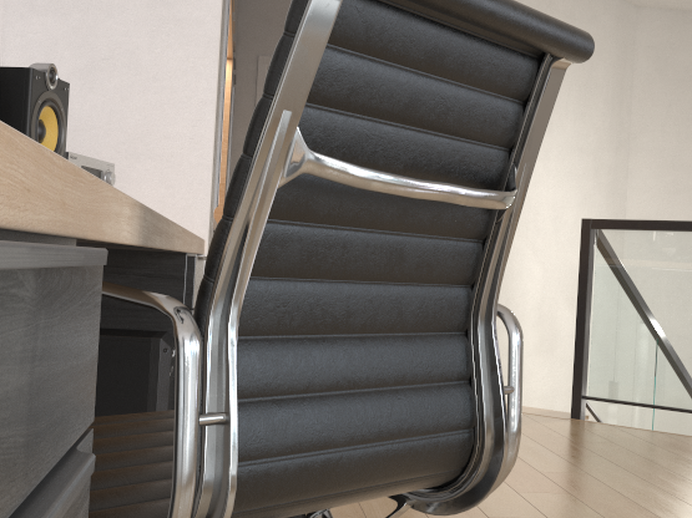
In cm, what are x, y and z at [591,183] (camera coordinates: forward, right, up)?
(757, 169, 52)

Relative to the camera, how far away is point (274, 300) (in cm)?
108

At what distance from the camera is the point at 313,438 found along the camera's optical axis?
3.69 ft

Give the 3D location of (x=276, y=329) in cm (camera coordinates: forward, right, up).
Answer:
(109, -7, -7)

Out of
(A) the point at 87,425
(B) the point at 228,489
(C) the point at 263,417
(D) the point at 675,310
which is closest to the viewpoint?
(A) the point at 87,425

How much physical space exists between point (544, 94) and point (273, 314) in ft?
1.45

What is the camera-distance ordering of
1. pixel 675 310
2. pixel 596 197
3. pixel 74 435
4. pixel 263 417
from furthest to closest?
pixel 596 197 → pixel 675 310 → pixel 263 417 → pixel 74 435

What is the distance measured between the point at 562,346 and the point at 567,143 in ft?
4.42

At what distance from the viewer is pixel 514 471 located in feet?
12.9

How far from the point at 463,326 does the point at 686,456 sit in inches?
136

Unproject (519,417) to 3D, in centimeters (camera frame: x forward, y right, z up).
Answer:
(139, 22, -20)

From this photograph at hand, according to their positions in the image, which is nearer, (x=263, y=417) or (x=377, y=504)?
(x=263, y=417)

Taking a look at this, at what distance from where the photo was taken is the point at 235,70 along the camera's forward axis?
771cm

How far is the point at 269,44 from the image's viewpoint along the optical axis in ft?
25.4

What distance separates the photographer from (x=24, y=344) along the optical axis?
50cm

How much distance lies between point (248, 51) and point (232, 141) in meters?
0.64

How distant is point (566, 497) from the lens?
3.52m

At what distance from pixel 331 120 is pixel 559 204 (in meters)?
6.33

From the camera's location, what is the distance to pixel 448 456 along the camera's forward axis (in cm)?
132

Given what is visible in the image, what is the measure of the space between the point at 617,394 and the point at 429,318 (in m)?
4.31

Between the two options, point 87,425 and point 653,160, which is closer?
point 87,425

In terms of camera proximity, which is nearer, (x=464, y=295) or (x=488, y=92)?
(x=488, y=92)

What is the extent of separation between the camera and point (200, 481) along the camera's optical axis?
99 cm
